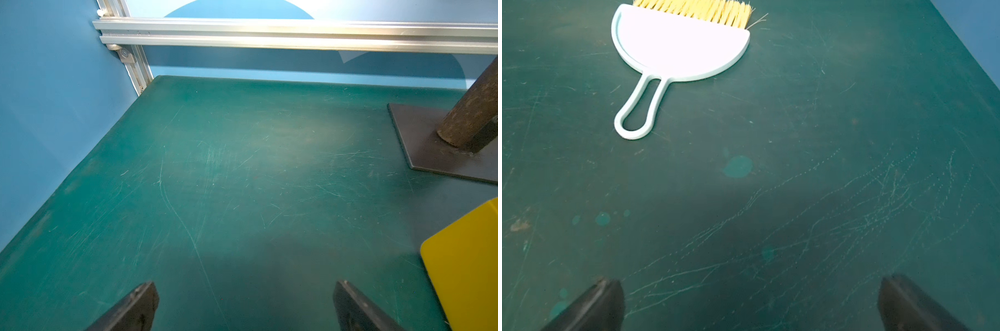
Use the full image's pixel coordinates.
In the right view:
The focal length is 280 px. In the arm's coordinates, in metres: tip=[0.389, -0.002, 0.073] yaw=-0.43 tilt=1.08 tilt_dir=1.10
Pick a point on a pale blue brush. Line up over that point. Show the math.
Pale blue brush: pixel (681, 44)
Going straight down, the gripper lands at: (745, 320)
Error right in the image ≈ -0.060 m
Error up in the image ≈ 0.194 m
Image right, in the arm's axes = (cos(yaw), sin(yaw)) = (cos(-0.43), sin(-0.43)) = (0.909, -0.417)
Image up, in the arm's axes = (-sin(yaw), cos(yaw)) = (0.417, 0.909)
Move = error right × image right + error up × image up = -0.060 × (0.909, -0.417) + 0.194 × (0.417, 0.909) = (0.026, 0.201) m
Goal = tip + move = (0.389, -0.002) + (0.026, 0.201) = (0.415, 0.199) m
Distance to move = √(0.026² + 0.201²) = 0.203 m
Lined up already (within 0.02 m)? 0.203 ≥ 0.02, so no
